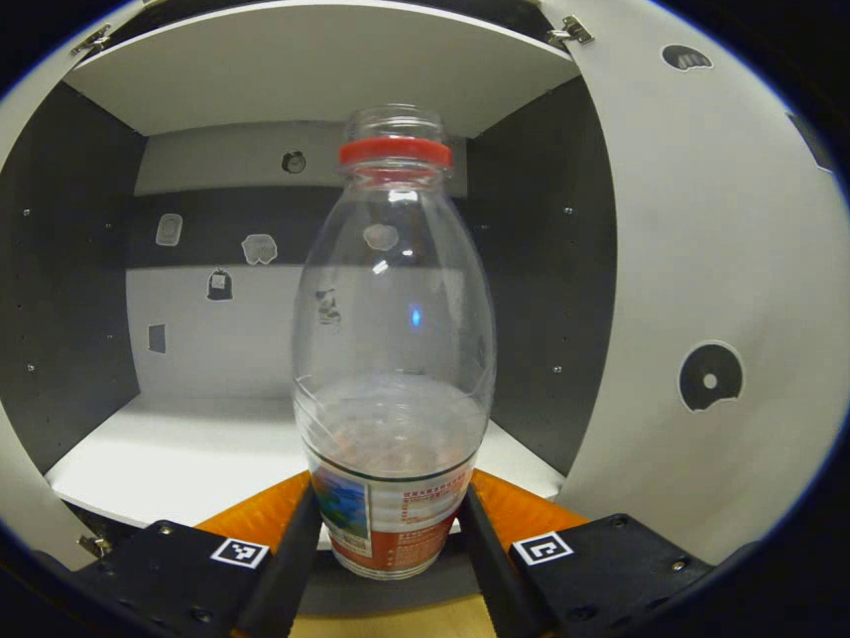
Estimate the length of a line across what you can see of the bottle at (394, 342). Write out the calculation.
True size ~ 5.6 cm
Edge pixels: (293, 342), (495, 342)
Size in pixels = 495 - 293 = 202 px
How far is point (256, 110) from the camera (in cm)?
31.5
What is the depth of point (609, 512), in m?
0.146
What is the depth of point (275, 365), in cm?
40.4
